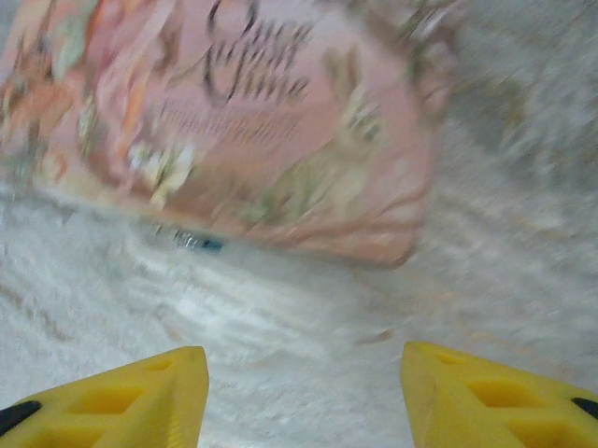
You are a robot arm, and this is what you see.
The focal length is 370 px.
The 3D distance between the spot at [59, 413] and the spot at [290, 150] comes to 12.9 cm.
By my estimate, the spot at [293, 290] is 24.2 cm from the camera.
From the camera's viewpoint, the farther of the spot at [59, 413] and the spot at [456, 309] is the spot at [456, 309].
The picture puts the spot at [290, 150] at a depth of 16.7 cm.
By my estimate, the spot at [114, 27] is 19.7 cm from the camera.
